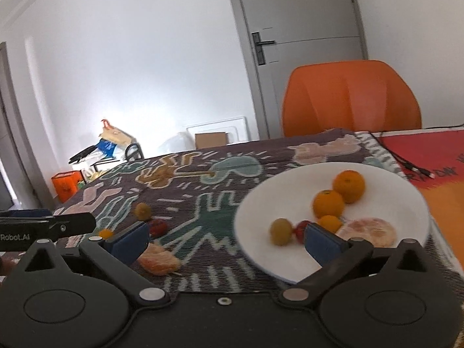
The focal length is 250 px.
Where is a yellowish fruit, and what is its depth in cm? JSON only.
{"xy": [280, 230], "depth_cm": 23.9}
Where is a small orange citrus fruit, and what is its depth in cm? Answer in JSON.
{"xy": [349, 183], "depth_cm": 26.0}
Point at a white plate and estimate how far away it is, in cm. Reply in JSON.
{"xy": [286, 194], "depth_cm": 29.8}
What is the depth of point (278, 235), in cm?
23.7
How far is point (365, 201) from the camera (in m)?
0.257
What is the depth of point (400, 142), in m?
0.408
